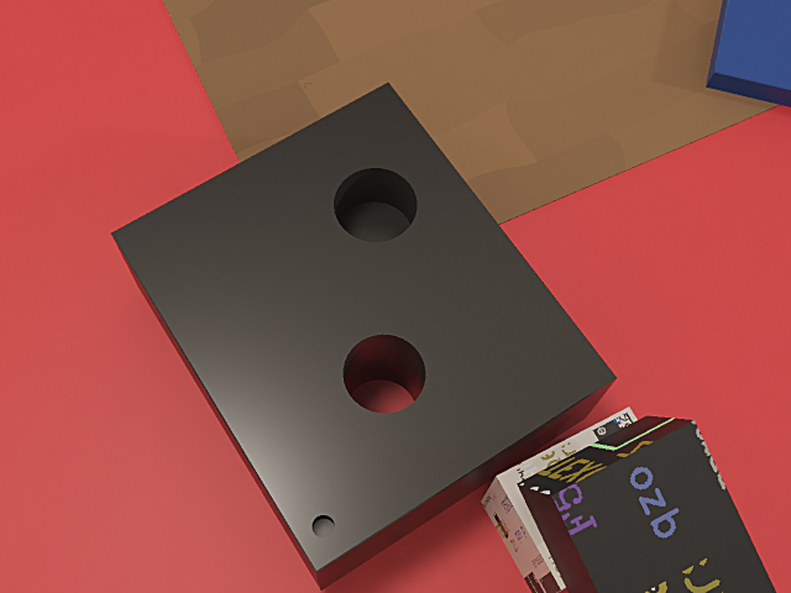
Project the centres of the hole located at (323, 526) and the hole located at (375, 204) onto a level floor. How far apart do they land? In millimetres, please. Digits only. 125
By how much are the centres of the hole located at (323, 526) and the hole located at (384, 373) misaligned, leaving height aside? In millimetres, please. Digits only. 59
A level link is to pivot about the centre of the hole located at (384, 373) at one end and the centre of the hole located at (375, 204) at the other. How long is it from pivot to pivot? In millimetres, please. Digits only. 69
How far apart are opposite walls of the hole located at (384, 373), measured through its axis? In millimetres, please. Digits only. 30
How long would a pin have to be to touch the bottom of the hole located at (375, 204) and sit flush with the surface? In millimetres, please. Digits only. 29
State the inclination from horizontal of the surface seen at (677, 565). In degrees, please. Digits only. 20
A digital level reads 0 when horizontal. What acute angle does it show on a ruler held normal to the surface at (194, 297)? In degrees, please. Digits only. 90
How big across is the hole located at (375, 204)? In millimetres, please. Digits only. 32
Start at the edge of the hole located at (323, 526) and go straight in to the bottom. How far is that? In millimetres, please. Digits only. 7
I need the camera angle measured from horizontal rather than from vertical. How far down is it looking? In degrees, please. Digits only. 68
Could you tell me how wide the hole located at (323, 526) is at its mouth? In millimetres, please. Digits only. 8
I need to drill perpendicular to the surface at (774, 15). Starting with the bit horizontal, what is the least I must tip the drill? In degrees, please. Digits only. 90
